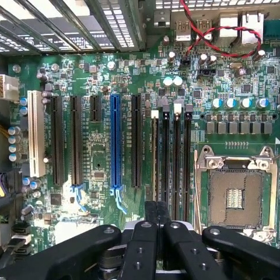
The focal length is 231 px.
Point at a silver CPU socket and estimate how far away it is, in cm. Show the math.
Position in the image: (236, 195)
Endpoints: (195, 186), (276, 188)
Size in pixels = √((276 − 195)² + (188 − 186)²) = 81 px
Physical size ≈ 7.7 cm
Distance = focal length × physical size / size in pixels = 231 × 7.7 / 81 = 22.0 cm
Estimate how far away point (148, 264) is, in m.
0.076
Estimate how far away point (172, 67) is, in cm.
21.8
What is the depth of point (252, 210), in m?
0.220
